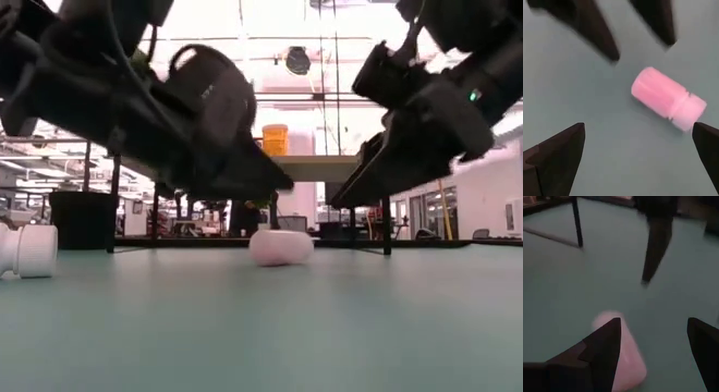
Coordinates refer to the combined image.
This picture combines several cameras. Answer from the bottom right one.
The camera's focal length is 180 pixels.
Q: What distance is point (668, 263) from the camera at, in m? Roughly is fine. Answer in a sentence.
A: Along the camera's viewing axis, point (668, 263) is 0.30 metres out.
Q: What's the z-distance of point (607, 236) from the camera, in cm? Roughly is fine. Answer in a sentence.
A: The camera is separated from point (607, 236) by 37 centimetres.
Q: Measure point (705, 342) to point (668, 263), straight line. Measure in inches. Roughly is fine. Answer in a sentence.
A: Measured in 3D, the distance from point (705, 342) to point (668, 263) is 9 inches.
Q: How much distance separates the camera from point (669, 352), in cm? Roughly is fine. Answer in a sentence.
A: The estimated depth of point (669, 352) from the camera is 17 centimetres.
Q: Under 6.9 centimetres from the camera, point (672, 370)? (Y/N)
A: N
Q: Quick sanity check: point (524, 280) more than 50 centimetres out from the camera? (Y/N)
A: N
